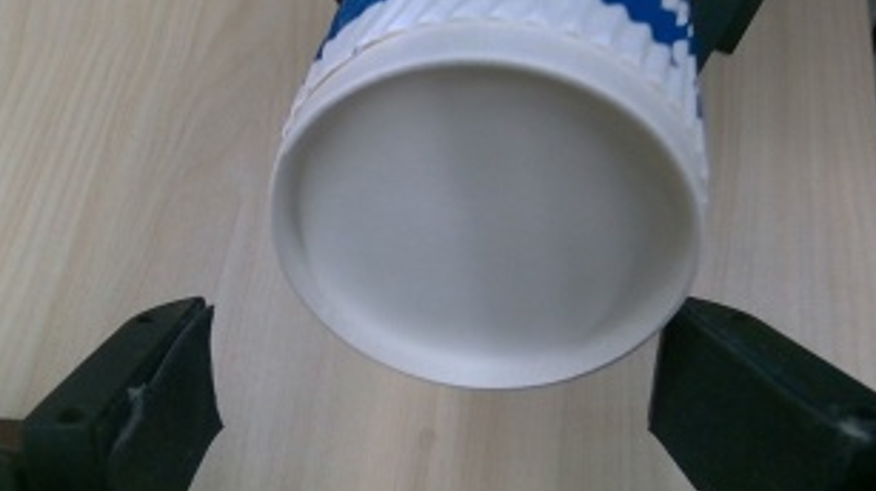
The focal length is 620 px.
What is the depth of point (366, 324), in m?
0.10
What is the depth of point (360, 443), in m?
0.20
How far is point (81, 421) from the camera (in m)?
0.07
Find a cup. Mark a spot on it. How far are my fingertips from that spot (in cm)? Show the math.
Where the fingertips would meet: pixel (427, 335), depth ≈ 11.4 cm
Cup: pixel (489, 198), depth ≈ 8.2 cm
Ahead = object depth − fingertip depth = 8.2 − 11.4 = -3.2 cm
Right of the fingertips ≈ 0.6 cm
Down from the fingertips ≈ -2.0 cm
Total distance = √(ahead² + right² + down²) = √((-3.2)² + 0.6² + (-2.0)²) = 3.8 cm
